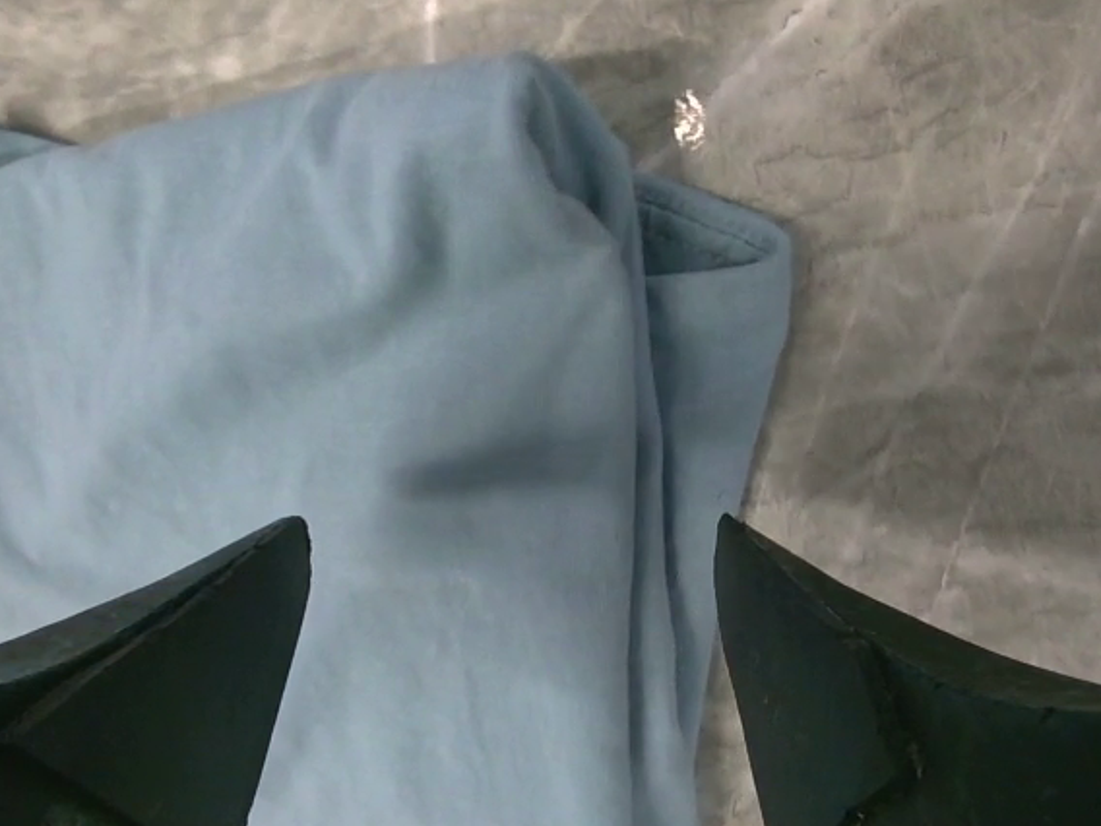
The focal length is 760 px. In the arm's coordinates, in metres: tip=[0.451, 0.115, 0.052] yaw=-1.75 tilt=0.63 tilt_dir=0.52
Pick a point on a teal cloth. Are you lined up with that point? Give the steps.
Teal cloth: at (396, 309)
Spot straight below the gripper: (527, 516)
Offset right in the picture: about -0.027 m
Offset up in the picture: about 0.041 m
Picture right, in the arm's axes = (cos(yaw), sin(yaw)) = (cos(-1.75), sin(-1.75)) = (-0.178, -0.984)
Picture up, in the arm's axes = (-sin(yaw), cos(yaw)) = (0.984, -0.178)
Move = offset right * picture right + offset up * picture up = -0.027 * (-0.178, -0.984) + 0.041 * (0.984, -0.178) = (0.045, 0.019) m
Goal = tip + move = (0.451, 0.115) + (0.045, 0.019) = (0.496, 0.134) m
Distance to move = sqrt(0.045^2 + 0.019^2) = 0.049 m
Lined up (within 0.02 m)? 0.049 >= 0.02, so no
